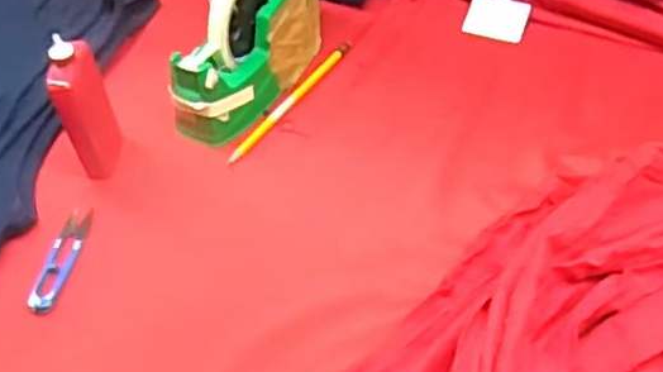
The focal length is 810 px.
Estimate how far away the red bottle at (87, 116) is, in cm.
64.0
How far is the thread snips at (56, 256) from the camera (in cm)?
63.3
